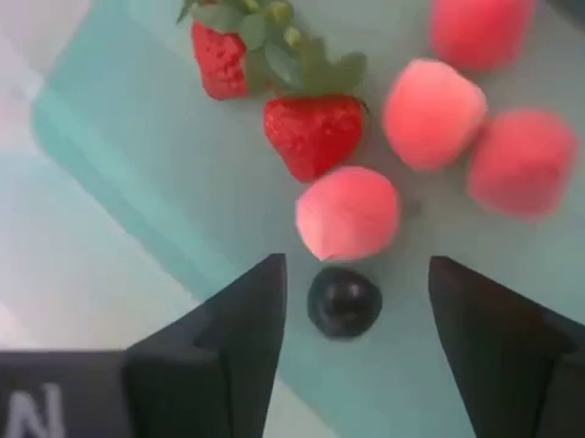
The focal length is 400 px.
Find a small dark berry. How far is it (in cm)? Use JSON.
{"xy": [344, 302], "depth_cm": 13.6}
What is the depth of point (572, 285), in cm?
13.9
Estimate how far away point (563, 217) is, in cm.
13.7
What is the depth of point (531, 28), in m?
0.131
